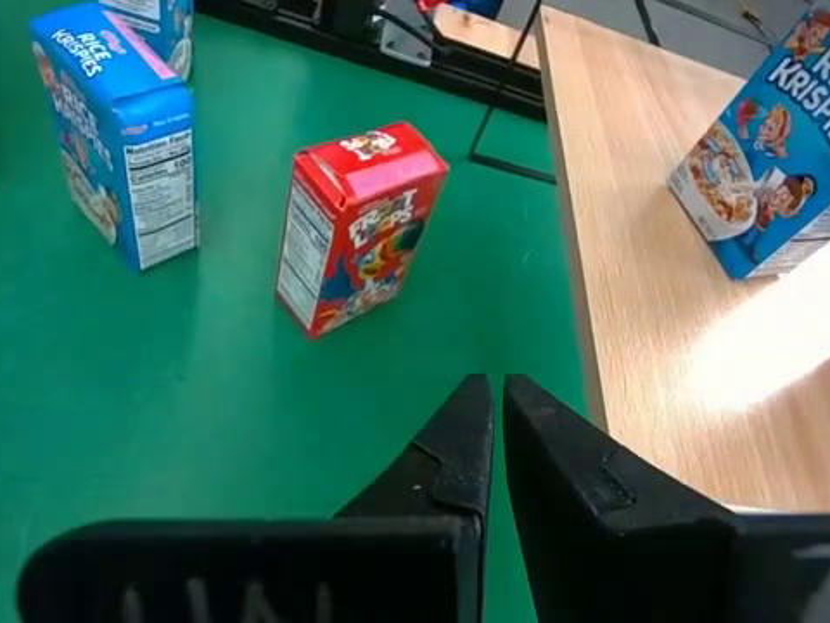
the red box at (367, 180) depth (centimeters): 27.2
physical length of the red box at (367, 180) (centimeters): 12.7
